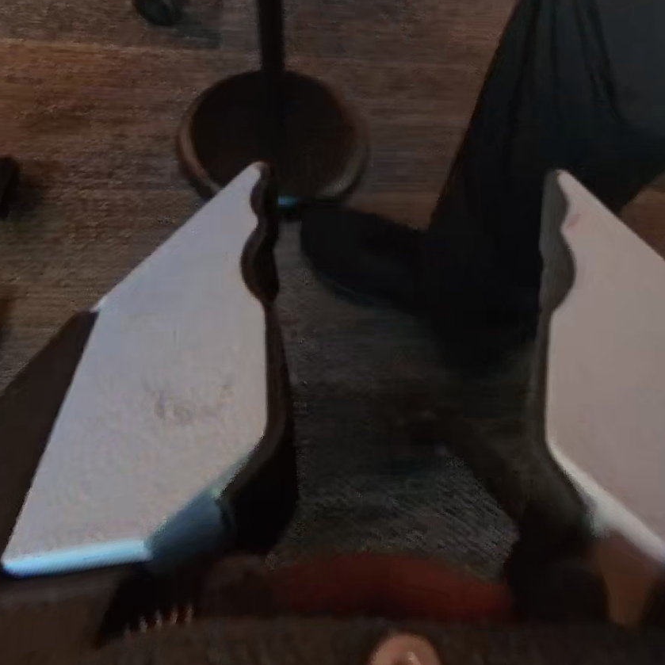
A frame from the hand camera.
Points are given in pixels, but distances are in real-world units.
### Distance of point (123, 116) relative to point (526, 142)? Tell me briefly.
0.629 meters

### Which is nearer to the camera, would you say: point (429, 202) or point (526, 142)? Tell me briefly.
Point (526, 142), it seems.

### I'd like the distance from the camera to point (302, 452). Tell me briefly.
Roughly 0.670 meters from the viewpoint.

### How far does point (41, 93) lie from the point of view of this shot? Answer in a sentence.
That's 0.842 meters.

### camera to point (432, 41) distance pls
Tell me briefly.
Approximately 0.933 meters.

